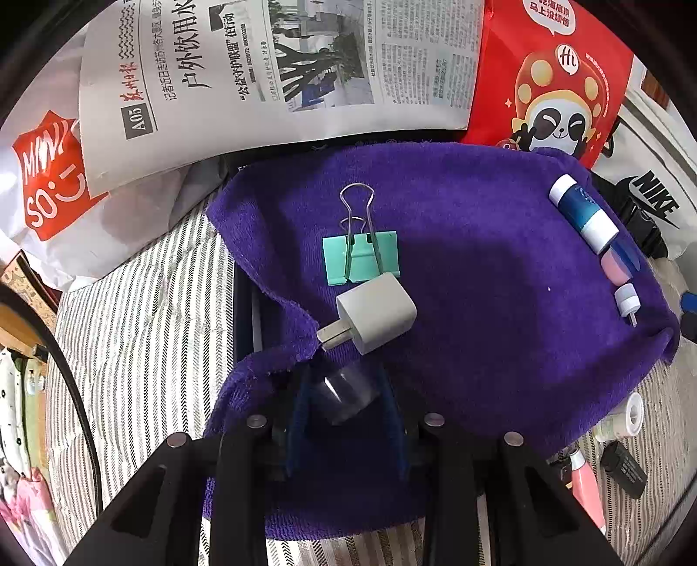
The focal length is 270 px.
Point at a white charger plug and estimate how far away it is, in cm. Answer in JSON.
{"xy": [375, 318], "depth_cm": 11.3}
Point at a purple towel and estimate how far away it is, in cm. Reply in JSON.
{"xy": [479, 304], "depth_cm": 14.2}
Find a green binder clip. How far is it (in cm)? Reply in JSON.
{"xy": [362, 257], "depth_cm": 14.4}
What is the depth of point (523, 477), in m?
0.047
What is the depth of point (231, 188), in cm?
15.0
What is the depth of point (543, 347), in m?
0.128
